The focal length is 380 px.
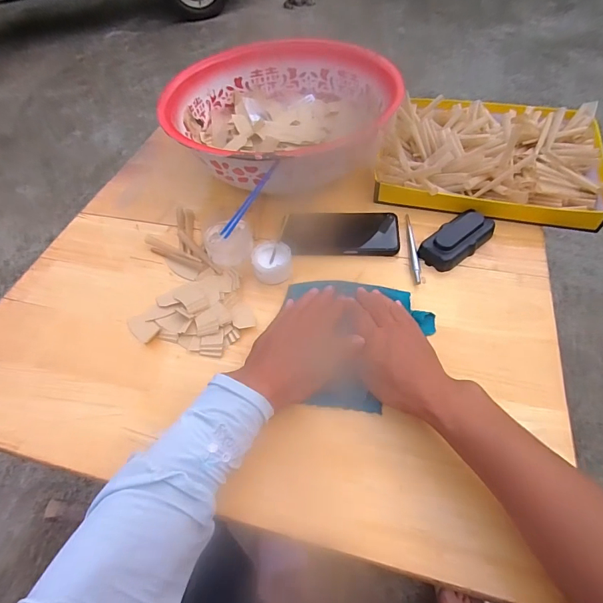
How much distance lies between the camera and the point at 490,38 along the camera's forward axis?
2042mm

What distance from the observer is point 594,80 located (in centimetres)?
171.6

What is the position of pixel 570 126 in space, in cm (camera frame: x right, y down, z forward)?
(40.8, -26.7, 58.2)

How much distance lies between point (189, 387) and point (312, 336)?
14.6 cm

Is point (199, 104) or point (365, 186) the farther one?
point (199, 104)

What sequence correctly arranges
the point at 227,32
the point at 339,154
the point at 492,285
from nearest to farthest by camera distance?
the point at 492,285 < the point at 339,154 < the point at 227,32

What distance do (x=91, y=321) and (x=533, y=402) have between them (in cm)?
50.7

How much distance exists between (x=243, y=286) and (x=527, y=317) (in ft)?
1.11

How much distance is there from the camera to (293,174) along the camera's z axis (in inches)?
22.17

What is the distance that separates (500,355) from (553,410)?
0.07 metres

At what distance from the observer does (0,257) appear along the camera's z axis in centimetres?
135.7

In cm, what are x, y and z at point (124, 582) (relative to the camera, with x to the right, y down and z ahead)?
(-11.5, 18.3, 25.0)

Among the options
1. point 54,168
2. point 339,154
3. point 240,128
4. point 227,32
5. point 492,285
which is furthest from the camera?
point 227,32

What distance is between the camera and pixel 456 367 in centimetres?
42.2

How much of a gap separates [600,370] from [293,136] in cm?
93.9

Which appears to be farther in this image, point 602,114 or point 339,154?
point 602,114

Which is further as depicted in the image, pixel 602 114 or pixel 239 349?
pixel 602 114

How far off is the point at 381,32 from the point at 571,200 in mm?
1954

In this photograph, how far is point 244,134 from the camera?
63.8 centimetres

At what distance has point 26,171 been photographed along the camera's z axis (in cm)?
162.8

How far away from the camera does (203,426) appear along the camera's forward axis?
317 millimetres

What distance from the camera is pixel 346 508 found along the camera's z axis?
34.0 centimetres

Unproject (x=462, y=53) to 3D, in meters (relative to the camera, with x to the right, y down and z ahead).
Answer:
(0.827, -1.270, 1.962)
